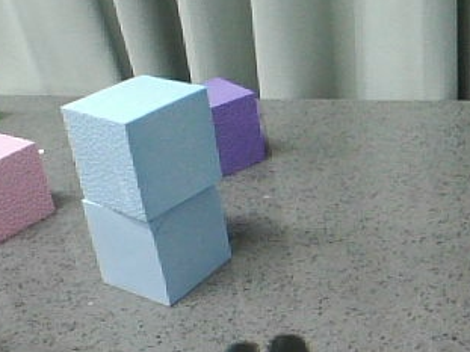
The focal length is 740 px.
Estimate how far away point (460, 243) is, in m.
0.47
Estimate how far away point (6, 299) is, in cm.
47.7
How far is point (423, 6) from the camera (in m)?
0.65
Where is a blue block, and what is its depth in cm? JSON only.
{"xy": [142, 133], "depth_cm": 39.7}
